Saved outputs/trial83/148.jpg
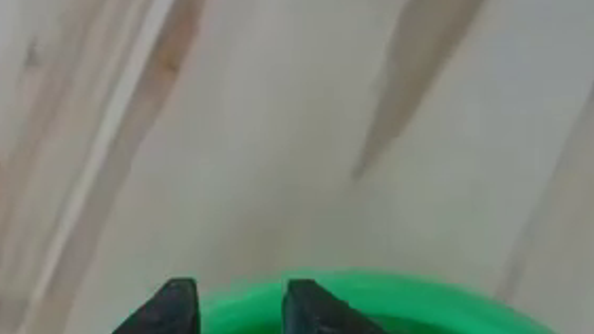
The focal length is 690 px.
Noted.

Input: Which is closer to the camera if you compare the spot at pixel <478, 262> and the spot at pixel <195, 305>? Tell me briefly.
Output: It looks like the spot at pixel <195, 305> is nearer.
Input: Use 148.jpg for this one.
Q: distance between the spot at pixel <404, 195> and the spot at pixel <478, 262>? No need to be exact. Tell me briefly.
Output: Approximately 4 cm.
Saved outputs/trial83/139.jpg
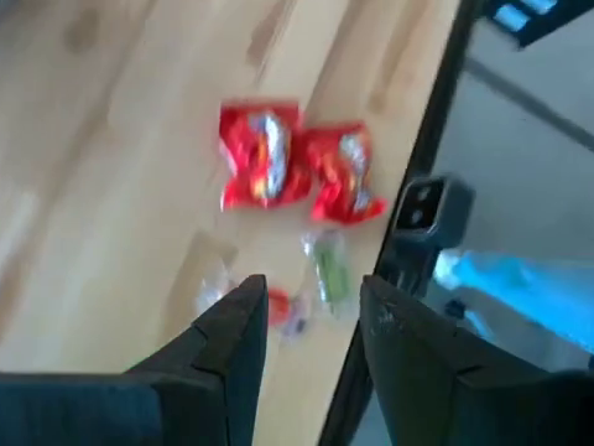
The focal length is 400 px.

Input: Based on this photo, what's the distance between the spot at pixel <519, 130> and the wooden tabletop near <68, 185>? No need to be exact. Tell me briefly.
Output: Somewhere around 158 cm.
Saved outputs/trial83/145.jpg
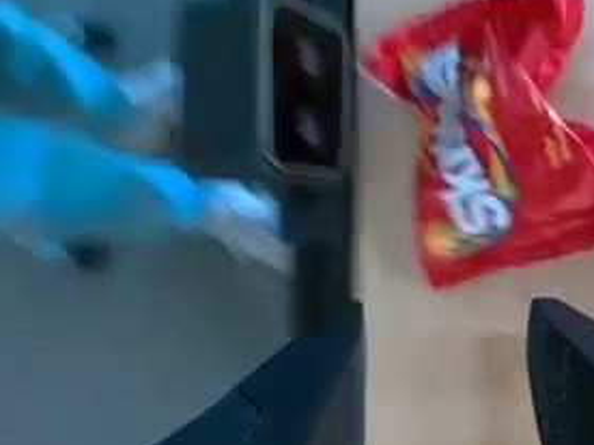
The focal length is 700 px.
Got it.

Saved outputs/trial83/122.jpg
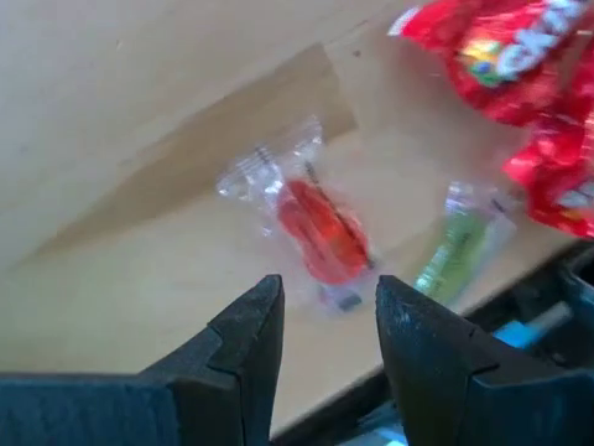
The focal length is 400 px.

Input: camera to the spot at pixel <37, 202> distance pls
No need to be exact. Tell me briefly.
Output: Looks like 12 cm.
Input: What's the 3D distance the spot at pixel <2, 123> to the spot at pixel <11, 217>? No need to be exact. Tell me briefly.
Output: Somewhere around 3 cm.
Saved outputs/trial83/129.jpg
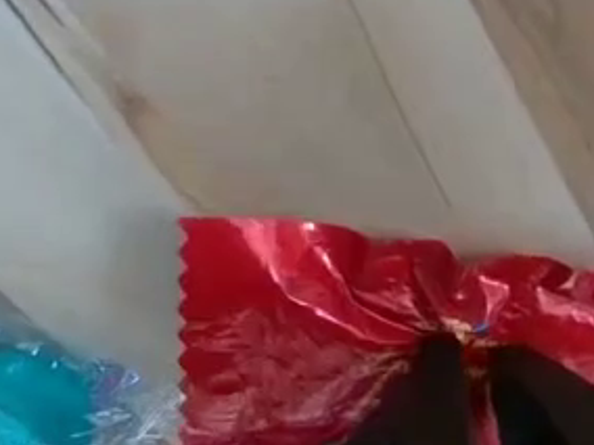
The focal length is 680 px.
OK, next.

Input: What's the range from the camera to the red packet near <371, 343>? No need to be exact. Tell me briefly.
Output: 9 cm or so.
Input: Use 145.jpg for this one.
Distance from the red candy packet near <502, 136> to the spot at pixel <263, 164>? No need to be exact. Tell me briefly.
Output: They're about 6 cm apart.
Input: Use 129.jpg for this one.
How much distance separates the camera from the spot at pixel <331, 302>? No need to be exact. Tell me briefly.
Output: Around 9 cm.
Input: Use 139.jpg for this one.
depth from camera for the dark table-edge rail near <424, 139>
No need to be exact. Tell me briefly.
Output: The depth is 34 cm.
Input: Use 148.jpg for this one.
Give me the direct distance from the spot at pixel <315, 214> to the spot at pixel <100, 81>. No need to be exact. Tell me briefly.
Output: Looks like 11 cm.
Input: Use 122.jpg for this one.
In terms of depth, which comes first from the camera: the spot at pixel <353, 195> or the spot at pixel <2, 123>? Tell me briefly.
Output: The spot at pixel <2, 123> is closer to the camera.
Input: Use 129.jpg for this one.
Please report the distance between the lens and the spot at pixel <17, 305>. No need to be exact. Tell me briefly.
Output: 10 cm from the camera.
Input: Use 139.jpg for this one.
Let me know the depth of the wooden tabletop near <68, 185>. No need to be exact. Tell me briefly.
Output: I'd estimate 24 cm.
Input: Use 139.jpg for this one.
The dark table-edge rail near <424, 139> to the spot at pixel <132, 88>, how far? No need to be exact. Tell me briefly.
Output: Best guess: 23 cm.
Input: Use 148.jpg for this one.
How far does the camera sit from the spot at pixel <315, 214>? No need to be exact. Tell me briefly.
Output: Roughly 30 cm from the viewpoint.
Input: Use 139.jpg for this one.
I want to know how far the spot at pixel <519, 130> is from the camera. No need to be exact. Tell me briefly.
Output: I'd estimate 147 cm.
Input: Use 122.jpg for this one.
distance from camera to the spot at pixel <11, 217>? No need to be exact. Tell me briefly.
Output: Roughly 12 cm from the viewpoint.
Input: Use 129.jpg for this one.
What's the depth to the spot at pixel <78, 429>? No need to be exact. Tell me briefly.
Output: I'd estimate 11 cm.
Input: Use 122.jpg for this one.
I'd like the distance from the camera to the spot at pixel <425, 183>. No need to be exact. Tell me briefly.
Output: 16 cm from the camera.
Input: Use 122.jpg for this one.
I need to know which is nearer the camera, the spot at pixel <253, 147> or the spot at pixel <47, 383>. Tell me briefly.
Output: Closer: the spot at pixel <47, 383>
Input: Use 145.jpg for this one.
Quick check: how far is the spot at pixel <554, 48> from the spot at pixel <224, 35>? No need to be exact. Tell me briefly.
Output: Looks like 8 cm.
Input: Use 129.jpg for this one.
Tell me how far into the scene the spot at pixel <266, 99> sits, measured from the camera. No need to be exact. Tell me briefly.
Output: 8 cm.
